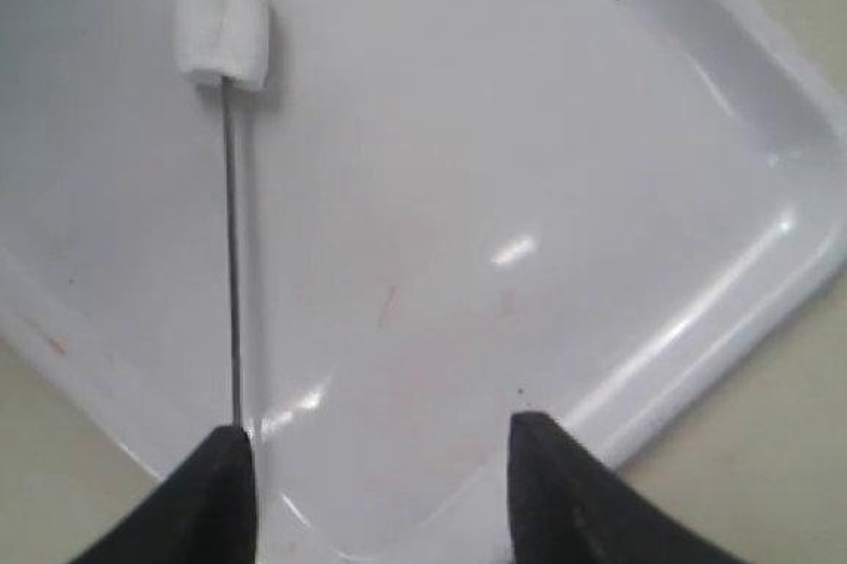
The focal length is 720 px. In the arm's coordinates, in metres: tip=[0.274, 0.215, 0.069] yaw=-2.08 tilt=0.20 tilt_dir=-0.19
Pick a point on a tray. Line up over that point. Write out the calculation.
Tray: pixel (544, 180)
Where the gripper would land: (393, 358)
Gap right in the image: about 0.038 m
Gap up in the image: about 0.047 m
Image right, in the arm's axes = (cos(yaw), sin(yaw)) = (cos(-2.08), sin(-2.08)) = (-0.487, -0.873)
Image up, in the arm's axes = (-sin(yaw), cos(yaw)) = (0.873, -0.487)
Move = gap right * image right + gap up * image up = 0.038 * (-0.487, -0.873) + 0.047 * (0.873, -0.487) = (0.023, -0.056) m
New position = tip + move = (0.274, 0.215) + (0.023, -0.056) = (0.297, 0.159) m
Length of the move = sqrt(0.023^2 + (-0.056)^2) = 0.061 m
Lined up to begin with (within 0.02 m)? 0.061 >= 0.02, so no
